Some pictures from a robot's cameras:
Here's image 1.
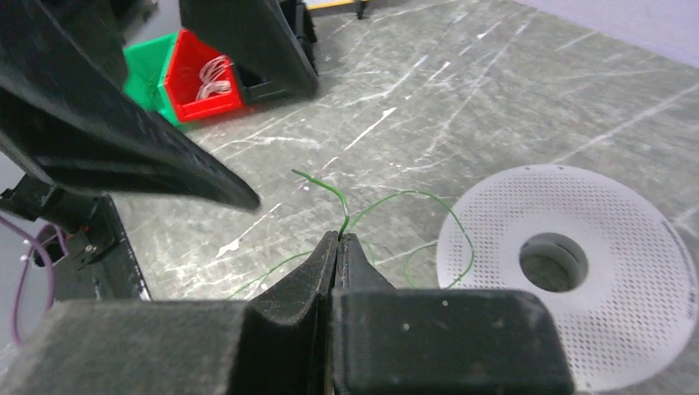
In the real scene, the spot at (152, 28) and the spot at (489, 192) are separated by 750 mm, point to point.
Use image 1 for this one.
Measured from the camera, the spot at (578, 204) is 326 mm away.
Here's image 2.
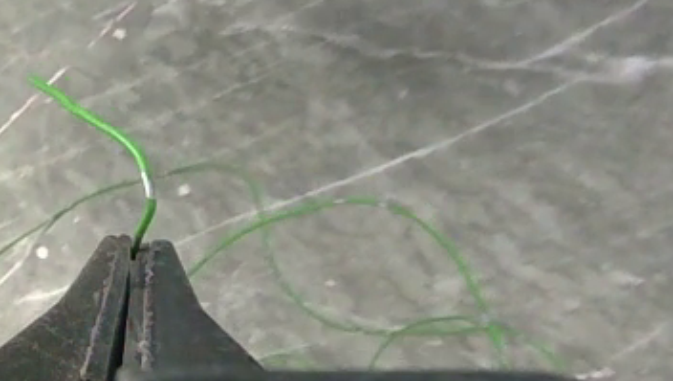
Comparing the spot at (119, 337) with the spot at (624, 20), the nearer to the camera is the spot at (119, 337).
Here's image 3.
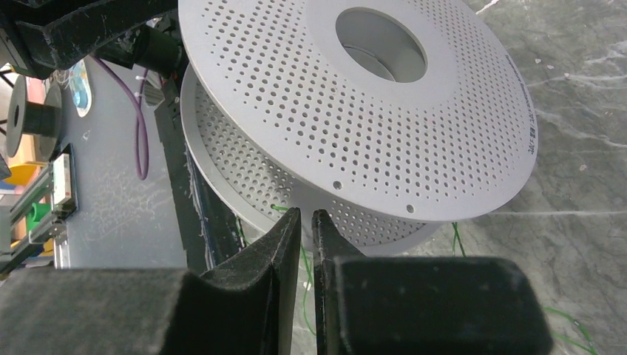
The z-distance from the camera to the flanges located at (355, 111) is 128 mm.
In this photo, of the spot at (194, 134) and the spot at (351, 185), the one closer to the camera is the spot at (351, 185).
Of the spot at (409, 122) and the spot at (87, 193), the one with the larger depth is the spot at (87, 193).
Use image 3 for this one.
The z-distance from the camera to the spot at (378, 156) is 123 mm.
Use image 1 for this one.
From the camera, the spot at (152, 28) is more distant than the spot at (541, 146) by 294 mm.
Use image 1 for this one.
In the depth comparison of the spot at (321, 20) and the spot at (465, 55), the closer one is the spot at (465, 55).
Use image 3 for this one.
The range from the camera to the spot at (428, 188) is 127 mm.
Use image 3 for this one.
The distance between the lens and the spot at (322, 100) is 123 mm.
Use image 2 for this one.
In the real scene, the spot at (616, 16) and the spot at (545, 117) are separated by 63 mm, point to point.
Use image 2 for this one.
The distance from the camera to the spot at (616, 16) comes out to 448 mm.
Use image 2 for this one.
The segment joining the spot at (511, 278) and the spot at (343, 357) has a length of 90 mm.
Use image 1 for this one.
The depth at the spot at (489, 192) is 354 mm.
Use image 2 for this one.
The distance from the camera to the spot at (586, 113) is 440 mm.
